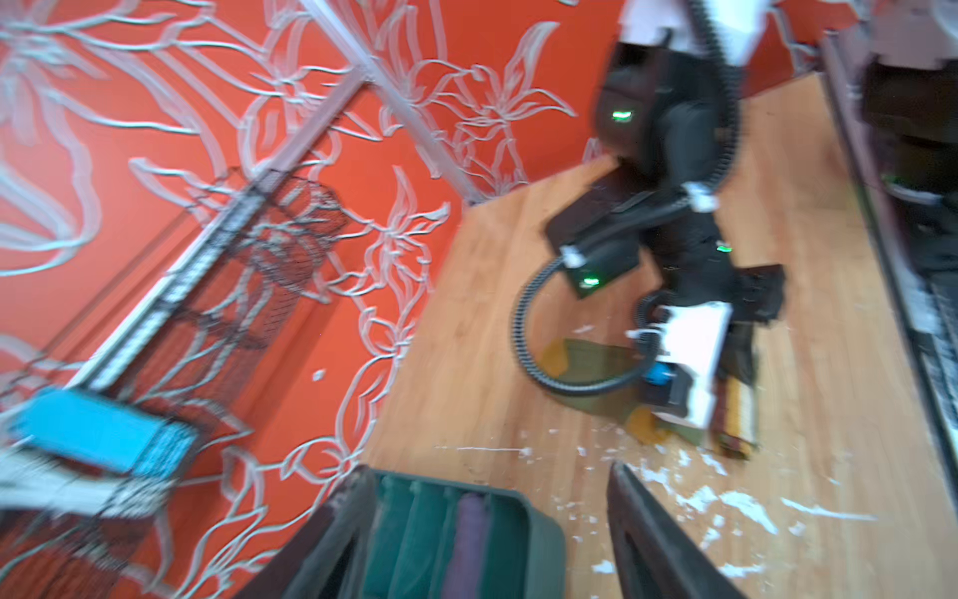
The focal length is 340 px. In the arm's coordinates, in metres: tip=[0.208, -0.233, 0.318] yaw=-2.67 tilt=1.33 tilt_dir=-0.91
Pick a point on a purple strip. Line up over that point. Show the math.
Purple strip: at (469, 534)
Spot straight below the gripper: (720, 589)
Gap right in the image ~ -0.202 m
Gap up in the image ~ 0.050 m
Image right, in the arm's axes = (cos(yaw), sin(yaw)) = (cos(-2.67), sin(-2.67)) = (-0.891, -0.454)
Image up, in the arm's axes = (-sin(yaw), cos(yaw)) = (0.454, -0.891)
Move = gap right * image right + gap up * image up = -0.202 * (-0.891, -0.454) + 0.050 * (0.454, -0.891) = (0.203, 0.047) m
New position = tip + move = (0.208, -0.233) + (0.203, 0.047) = (0.411, -0.186) m
Distance to move = sqrt(0.203**2 + 0.047**2) = 0.208 m
Lined up before the move (within 0.02 m)? 0.208 >= 0.02, so no
